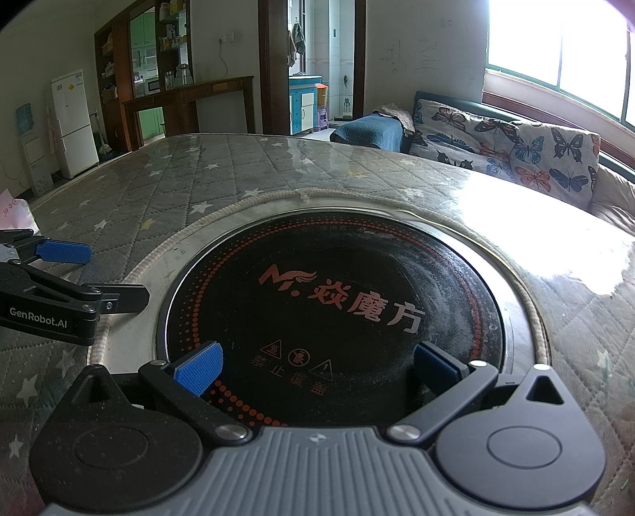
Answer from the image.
The estimated depth of the surface at (451, 119) from the camera is 4.3 feet.
The surface at (272, 32) has a depth from the camera of 5.5 feet.
Out of the surface at (535, 288) and the surface at (126, 88), closest to the camera is the surface at (535, 288).
The depth at the surface at (201, 365) is 0.3 feet.
The camera's distance to the surface at (101, 333) comes out to 0.5 feet.
